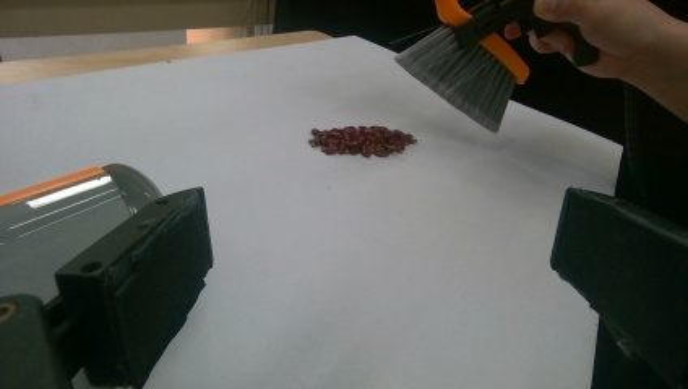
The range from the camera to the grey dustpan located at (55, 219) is 0.209 metres.
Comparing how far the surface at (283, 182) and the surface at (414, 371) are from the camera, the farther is the surface at (283, 182).
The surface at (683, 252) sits 0.060 metres from the camera.
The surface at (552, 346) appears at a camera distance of 0.213 metres.
